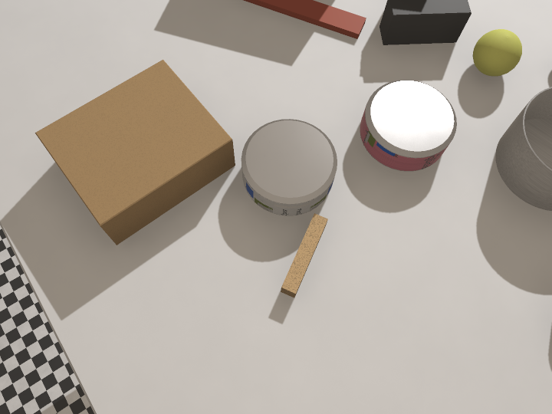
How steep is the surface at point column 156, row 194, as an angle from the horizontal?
89 deg
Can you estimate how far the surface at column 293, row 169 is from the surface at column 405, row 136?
4 inches
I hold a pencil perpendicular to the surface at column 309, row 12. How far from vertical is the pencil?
1 deg
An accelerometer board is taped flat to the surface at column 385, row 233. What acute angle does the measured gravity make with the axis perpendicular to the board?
0 deg
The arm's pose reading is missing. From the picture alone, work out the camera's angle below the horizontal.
67 deg
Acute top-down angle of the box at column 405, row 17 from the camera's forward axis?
82 deg
